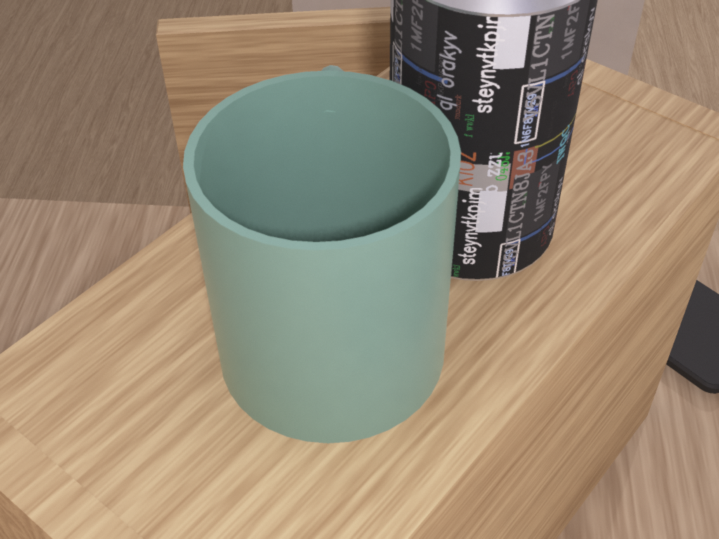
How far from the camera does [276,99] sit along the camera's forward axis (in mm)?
305

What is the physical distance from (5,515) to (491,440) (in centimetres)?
16.8

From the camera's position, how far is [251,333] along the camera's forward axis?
28.5cm

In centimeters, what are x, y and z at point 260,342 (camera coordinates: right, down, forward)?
(-2.9, 2.2, 28.6)

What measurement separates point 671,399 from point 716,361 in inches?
1.54

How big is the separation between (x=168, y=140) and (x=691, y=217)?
1775 mm

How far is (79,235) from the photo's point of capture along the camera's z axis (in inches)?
27.11

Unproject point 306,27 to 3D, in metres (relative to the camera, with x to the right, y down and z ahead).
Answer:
(-0.027, -0.124, 0.489)

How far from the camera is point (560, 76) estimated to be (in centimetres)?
30.1

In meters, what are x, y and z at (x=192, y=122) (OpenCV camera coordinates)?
(-0.092, -0.081, 0.527)

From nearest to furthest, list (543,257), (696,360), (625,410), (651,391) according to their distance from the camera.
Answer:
(543,257) < (625,410) < (651,391) < (696,360)

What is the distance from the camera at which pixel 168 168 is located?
2011 mm

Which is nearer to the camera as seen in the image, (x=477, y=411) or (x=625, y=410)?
(x=477, y=411)

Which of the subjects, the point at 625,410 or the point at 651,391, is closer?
the point at 625,410

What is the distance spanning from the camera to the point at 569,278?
0.366 metres

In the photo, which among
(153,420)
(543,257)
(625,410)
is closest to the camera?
(153,420)

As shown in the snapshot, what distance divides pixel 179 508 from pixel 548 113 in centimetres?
17.2

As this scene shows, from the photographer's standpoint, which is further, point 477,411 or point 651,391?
point 651,391

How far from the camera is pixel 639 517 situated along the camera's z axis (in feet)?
1.740

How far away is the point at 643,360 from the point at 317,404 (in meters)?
0.234

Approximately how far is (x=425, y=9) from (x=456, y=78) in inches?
0.92

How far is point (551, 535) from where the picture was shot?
503 mm

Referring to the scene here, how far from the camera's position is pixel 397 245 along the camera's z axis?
25.7 centimetres
